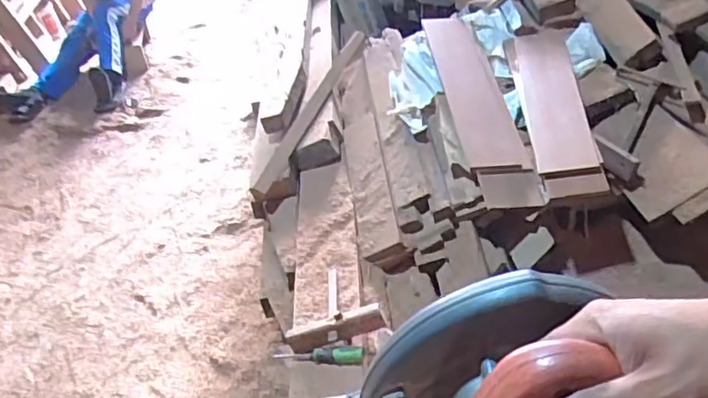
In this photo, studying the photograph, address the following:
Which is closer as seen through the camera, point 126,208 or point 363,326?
point 363,326

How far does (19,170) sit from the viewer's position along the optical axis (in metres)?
2.261

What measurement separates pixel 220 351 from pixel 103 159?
1164mm

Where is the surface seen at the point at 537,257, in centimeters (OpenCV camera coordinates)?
(41.2, 13.2, 133.6)

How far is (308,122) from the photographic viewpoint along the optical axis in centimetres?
168.3

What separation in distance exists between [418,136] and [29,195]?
149.7 centimetres

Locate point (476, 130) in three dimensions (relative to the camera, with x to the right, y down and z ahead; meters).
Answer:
(0.311, -0.173, 1.509)

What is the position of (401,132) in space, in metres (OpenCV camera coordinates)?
(0.127, -0.177, 1.583)

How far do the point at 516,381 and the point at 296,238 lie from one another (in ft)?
3.908

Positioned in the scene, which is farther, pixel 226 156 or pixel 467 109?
pixel 226 156

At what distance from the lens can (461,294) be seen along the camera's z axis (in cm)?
41.1

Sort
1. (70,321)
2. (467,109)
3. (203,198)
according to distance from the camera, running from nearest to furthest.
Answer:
1. (467,109)
2. (70,321)
3. (203,198)

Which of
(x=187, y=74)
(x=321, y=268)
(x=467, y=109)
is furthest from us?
(x=187, y=74)

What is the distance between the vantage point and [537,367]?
329mm

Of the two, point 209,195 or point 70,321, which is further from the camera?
point 209,195

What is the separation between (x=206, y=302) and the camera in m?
1.723

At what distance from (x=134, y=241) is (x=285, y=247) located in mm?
732

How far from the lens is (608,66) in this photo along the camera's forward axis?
1.572 metres

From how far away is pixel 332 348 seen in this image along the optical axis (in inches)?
46.46

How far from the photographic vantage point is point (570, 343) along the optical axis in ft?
1.098

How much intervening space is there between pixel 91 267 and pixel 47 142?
2.950ft

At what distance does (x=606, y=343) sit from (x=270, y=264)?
1.240m

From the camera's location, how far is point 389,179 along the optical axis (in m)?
1.547
